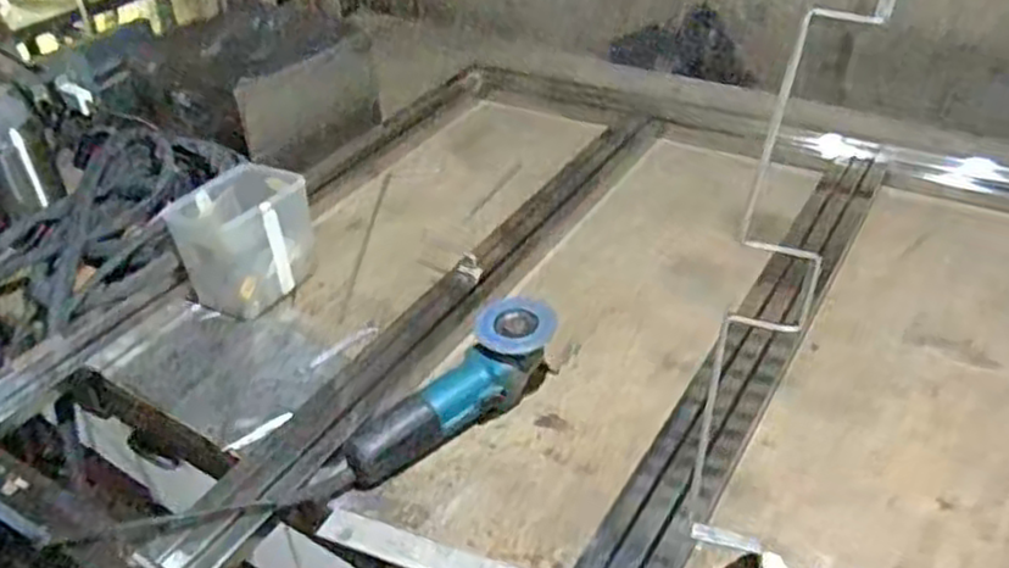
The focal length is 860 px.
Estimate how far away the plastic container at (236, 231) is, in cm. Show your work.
Opposite edges: (178, 255), (307, 197)
Real span ≈ 20.5 cm
Apparent span = √((307 - 178)² + (255 - 197)²) = 141 px
Depth = focal length × real span / apparent span = 860 × 20.5 / 141 = 125.0 cm
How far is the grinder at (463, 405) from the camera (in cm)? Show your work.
Opposite edges: (359, 489), (551, 308)
Real span ≈ 30.8 cm
Apparent span = √((551 - 359)² + (489 - 308)²) = 264 px
Depth = focal length × real span / apparent span = 860 × 30.8 / 264 = 100.3 cm
